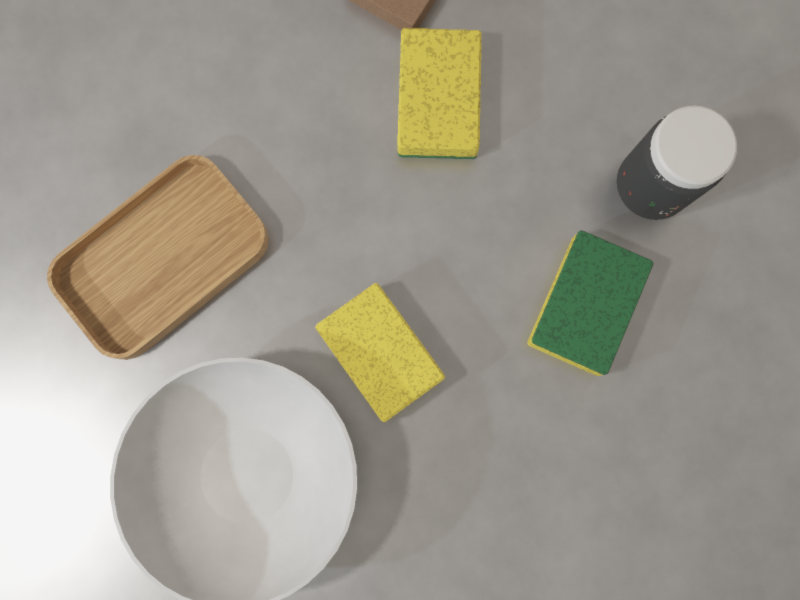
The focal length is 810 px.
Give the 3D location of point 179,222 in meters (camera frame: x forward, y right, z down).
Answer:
(0.687, -0.188, -0.066)

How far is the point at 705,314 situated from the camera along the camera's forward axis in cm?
67.6

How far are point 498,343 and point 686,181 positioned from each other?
7.75 inches

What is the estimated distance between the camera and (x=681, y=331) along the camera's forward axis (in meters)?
0.675

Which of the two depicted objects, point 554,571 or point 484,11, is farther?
point 484,11

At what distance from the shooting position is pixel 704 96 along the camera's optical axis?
702mm

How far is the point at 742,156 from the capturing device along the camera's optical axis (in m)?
0.694

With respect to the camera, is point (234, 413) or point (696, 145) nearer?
point (696, 145)

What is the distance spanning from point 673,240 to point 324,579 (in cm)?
40.3

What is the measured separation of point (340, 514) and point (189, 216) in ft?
0.917

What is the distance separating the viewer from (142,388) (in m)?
0.672

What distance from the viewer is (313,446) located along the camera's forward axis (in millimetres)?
653

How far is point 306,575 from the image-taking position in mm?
602

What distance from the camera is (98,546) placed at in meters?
0.655

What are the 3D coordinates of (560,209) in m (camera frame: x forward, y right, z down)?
(0.689, 0.137, -0.077)

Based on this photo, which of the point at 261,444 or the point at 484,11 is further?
the point at 484,11

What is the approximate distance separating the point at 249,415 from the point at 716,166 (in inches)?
16.07
